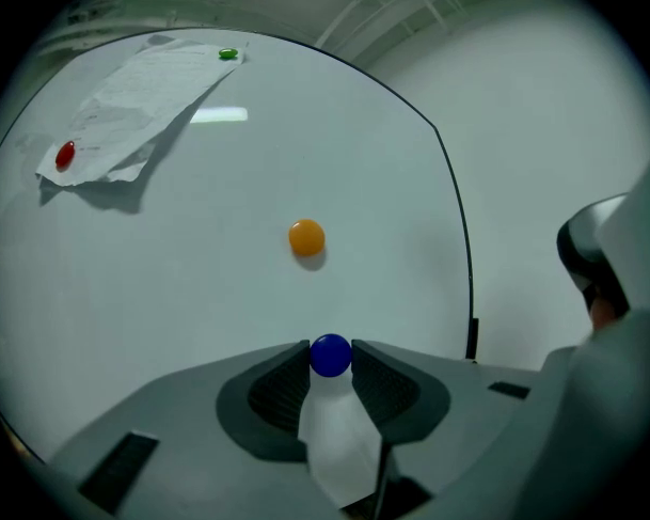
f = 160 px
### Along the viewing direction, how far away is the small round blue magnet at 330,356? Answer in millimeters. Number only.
96

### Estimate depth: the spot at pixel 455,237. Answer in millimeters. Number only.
259

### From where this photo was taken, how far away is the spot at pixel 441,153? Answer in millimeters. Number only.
325

